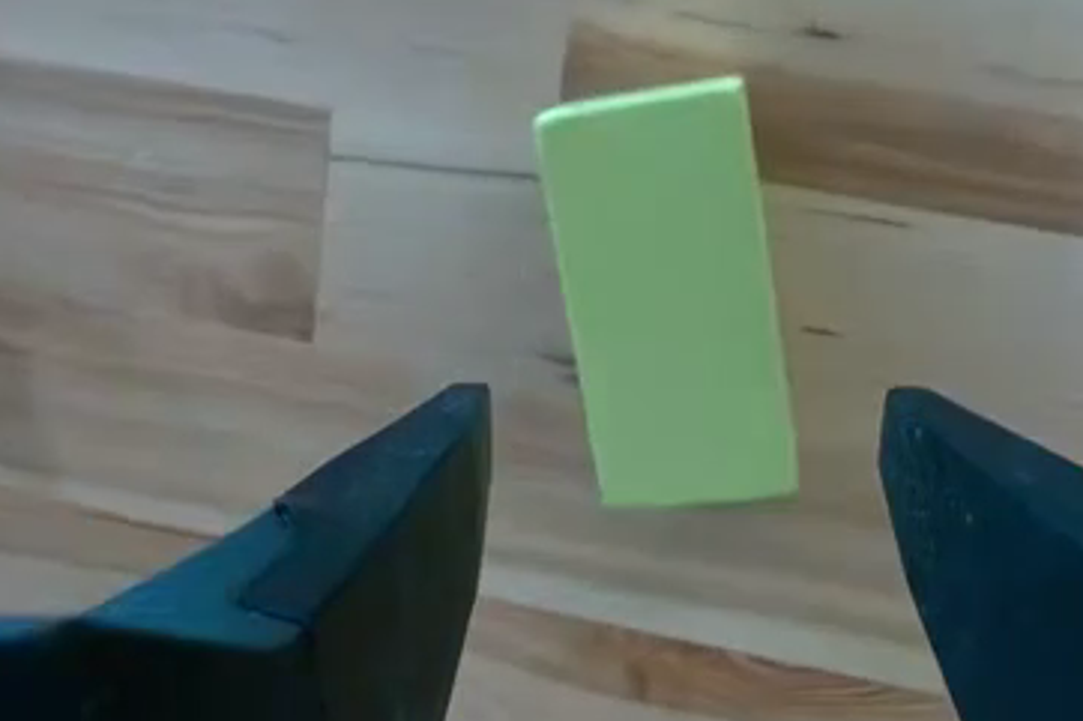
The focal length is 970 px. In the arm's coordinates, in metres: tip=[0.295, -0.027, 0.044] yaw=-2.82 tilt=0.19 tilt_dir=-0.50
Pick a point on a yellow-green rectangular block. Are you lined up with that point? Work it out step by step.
Yellow-green rectangular block: pixel (668, 294)
Going straight down, the gripper lands at: (714, 347)
Gap right in the image ≈ -0.007 m
Gap up in the image ≈ 0.009 m
Image right, in the arm's axes = (cos(yaw), sin(yaw)) = (cos(-2.82), sin(-2.82)) = (-0.949, -0.316)
Image up, in the arm's axes = (-sin(yaw), cos(yaw)) = (0.316, -0.949)
Move = gap right × image right + gap up × image up = -0.007 × (-0.949, -0.316) + 0.009 × (0.316, -0.949) = (0.009, -0.006) m
Goal = tip + move = (0.295, -0.027) + (0.009, -0.006) = (0.304, -0.033) m
Length of the move = √(0.009² + (-0.006)²) = 0.011 m
Lined up (within 0.02 m)? 0.011 < 0.02, so yes
